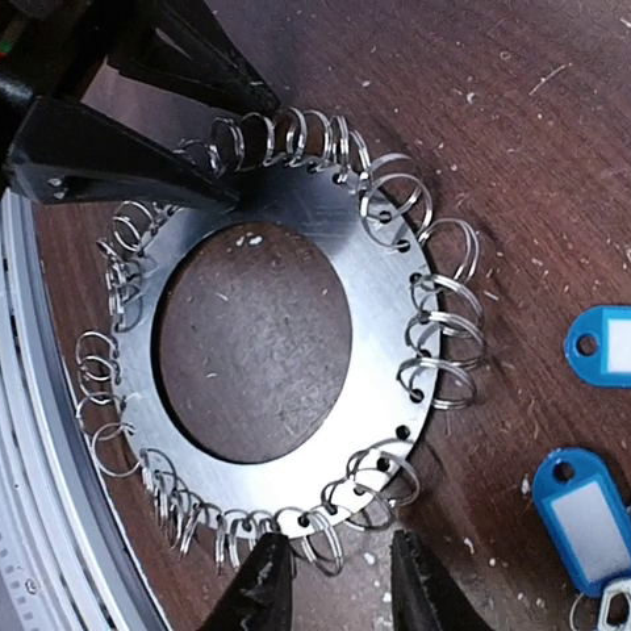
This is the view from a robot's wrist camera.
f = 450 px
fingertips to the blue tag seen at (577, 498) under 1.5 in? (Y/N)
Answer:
N
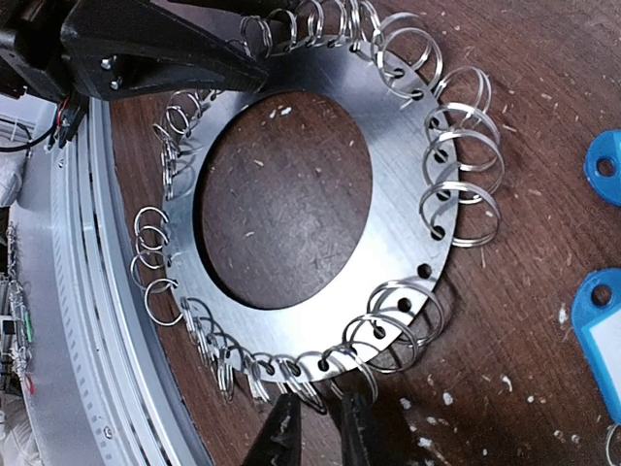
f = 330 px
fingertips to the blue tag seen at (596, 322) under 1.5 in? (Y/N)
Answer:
N
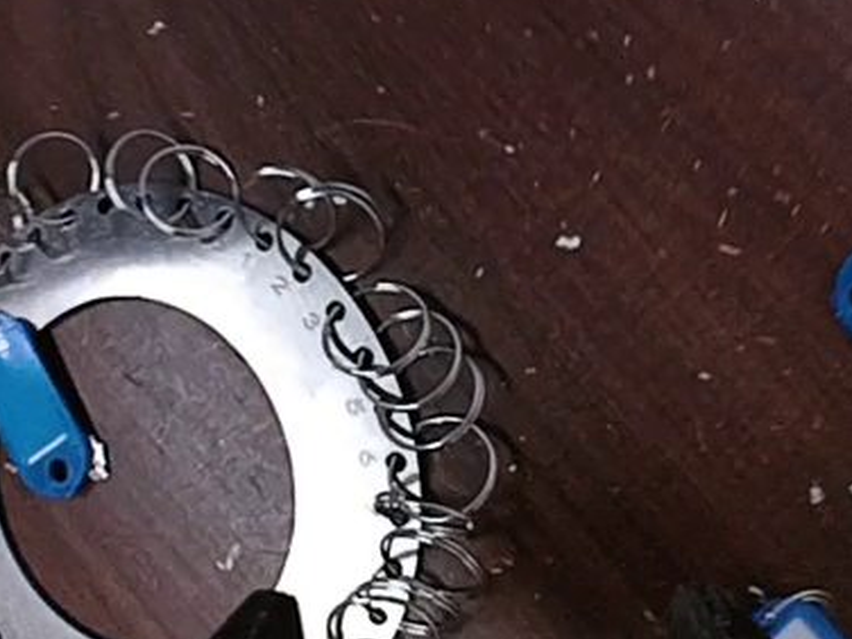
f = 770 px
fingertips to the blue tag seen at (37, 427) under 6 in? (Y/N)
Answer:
Y
